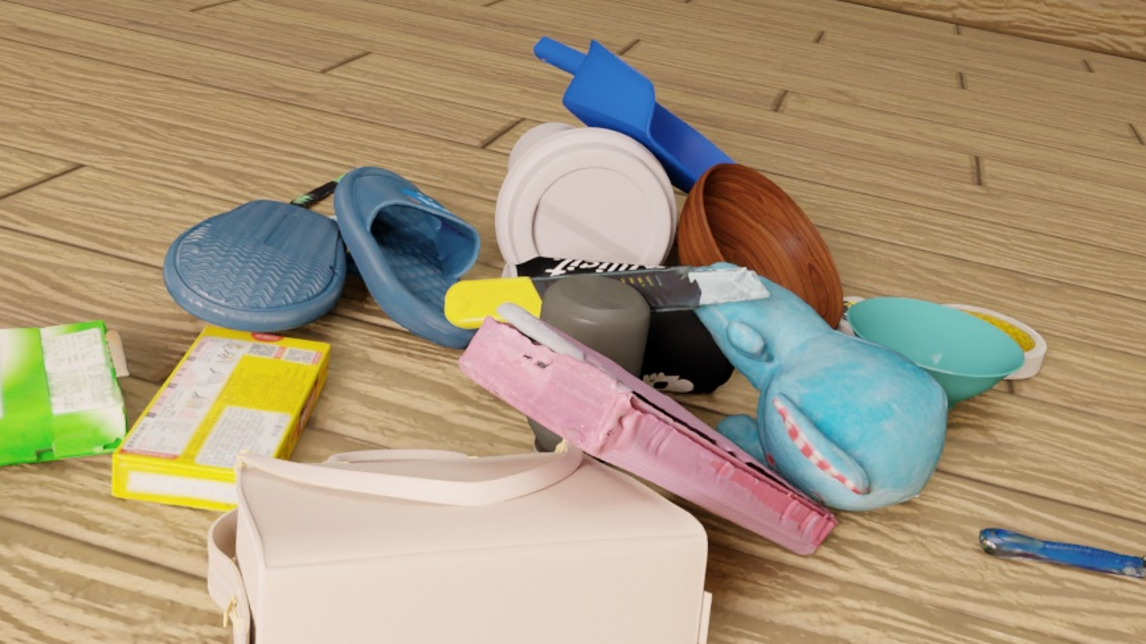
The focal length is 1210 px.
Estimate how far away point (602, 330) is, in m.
0.64
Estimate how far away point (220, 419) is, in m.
0.65
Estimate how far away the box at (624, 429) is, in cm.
57.6
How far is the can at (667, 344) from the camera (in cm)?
77.5
